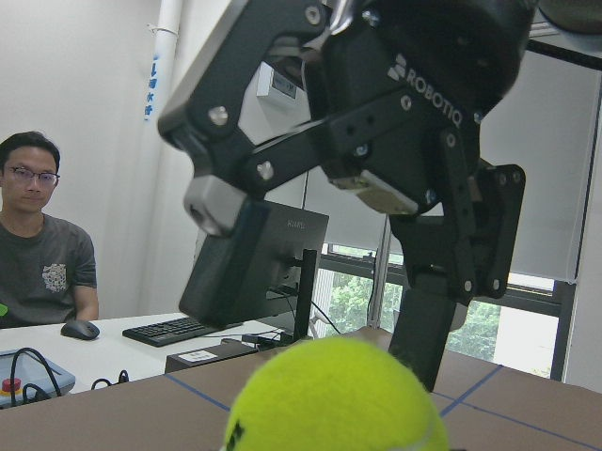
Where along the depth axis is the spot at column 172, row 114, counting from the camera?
118 millimetres from the camera.
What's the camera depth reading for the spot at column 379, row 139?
148 millimetres from the camera.
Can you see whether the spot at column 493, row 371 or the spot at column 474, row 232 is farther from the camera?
The spot at column 493, row 371 is deeper.
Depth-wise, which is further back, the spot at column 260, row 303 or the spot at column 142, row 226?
The spot at column 142, row 226 lies farther out.
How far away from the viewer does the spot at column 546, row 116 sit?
It's 2347 millimetres away.
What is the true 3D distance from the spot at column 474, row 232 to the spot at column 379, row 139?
Somewhere around 73 millimetres.
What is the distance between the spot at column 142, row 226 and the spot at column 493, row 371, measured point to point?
2075 millimetres
